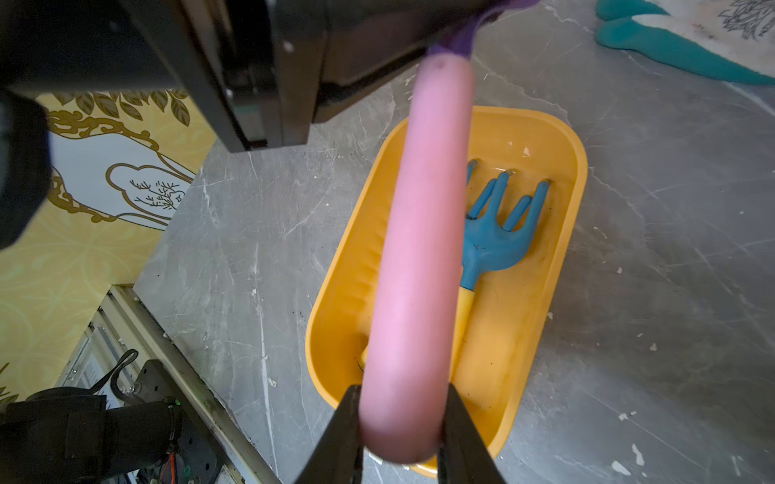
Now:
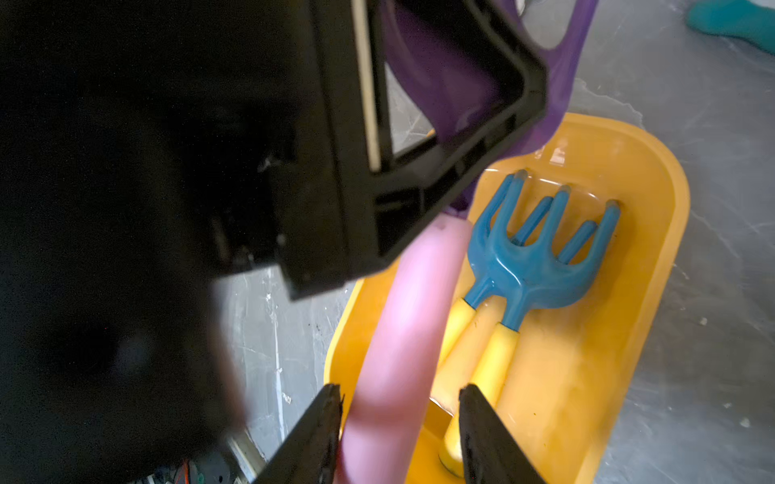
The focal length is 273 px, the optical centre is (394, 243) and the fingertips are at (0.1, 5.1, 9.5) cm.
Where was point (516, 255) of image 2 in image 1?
[470, 227]
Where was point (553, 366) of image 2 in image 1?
[504, 320]
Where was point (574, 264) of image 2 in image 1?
[515, 231]
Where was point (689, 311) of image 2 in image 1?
[609, 264]
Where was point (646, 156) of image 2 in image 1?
[561, 139]
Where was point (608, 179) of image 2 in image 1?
[541, 163]
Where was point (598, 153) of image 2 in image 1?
[526, 140]
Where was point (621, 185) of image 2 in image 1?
[550, 167]
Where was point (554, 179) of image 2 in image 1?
[499, 166]
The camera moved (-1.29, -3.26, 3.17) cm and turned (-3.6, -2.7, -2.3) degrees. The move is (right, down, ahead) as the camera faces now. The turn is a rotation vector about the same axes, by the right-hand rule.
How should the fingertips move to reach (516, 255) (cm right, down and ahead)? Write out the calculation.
In image 1: (470, 227)
Lens distortion: small
Corrected for the turn = (470, 227) rotated by (3.6, 2.7, 2.3) degrees = (485, 213)
Shift in y = 213 − 255 = -42 px
Pixels from centre = 213 − 243 = -30 px
Depth = (focal length × move down − pixels from centre × move ahead) / shift = (273 × (-3.26) − (-30) × 3.17) / (-42) = (-889.98 − (-95.1)) / (-42) = -794.88 / (-42) = 18.9 cm
Right of the camera = (x − centre x) × depth / focal length = (516 − 394) × 18.9 / 273 = 8.4 cm
Down from the camera = (y − centre y) × depth / focal length = (255 − 243) × 18.9 / 273 = 0.8 cm
Offset = (right, down, depth) − fingertips = (8.4, 0.8, 18.9) − (0.1, 5.1, 9.5) = (8.3, -4.3, 9.4) cm
If I closed now, would that point be between the fingertips? no
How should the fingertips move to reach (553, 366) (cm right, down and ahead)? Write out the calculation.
In image 1: (504, 320)
Lens distortion: small
Corrected for the turn = (504, 320) rotated by (3.6, 2.7, 2.3) degrees = (514, 308)
Shift in y = 308 − 366 = -58 px
Pixels from centre = 308 − 243 = 65 px
Depth = (focal length × move down − pixels from centre × move ahead) / shift = (273 × (-3.26) − 65 × 3.17) / (-58) = (-889.98 − 206.05) / (-58) = -1096.03 / (-58) = 18.9 cm
Right of the camera ≈ 10.9 cm
Down from the camera ≈ 8.0 cm
Offset = (right, down, depth) − fingertips = (10.9, 8.0, 18.9) − (0.1, 5.1, 9.5) = (10.8, 2.9, 9.4) cm
If I closed now, would that point be between the fingertips? no
